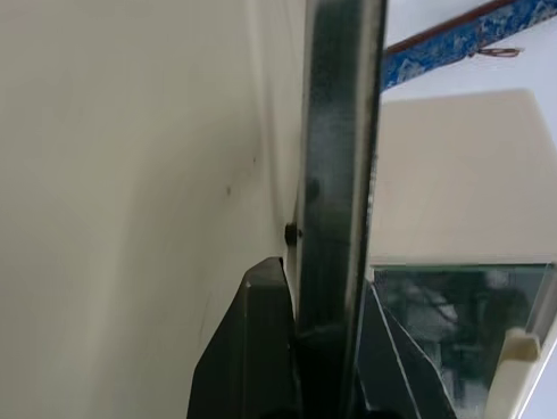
(1) Could you estimate how far the surface at <335, 392> is from the camera? A rough figure will do.
Solution: 61 millimeters.
(2) Along the viewing direction, how far away is the surface at <229, 319>? A rough figure will do.
Solution: 75 millimeters.
(3) Not the pixel distance, the real one: how far is the surface at <302, 353> from the surface at <229, 319>? A rough figure will do.
Solution: 17 millimeters.
(4) Would the surface at <302, 353> be more than 100 millimeters from the camera in this shot?
Solution: No.
(5) If I'm looking through this camera, how far away is the surface at <306, 338>? A rough figure will do.
Solution: 62 millimeters.
(6) How far apart, point to point, are the surface at <404, 350> and the surface at <306, 338>? A rough figure will do.
Solution: 16 millimeters.
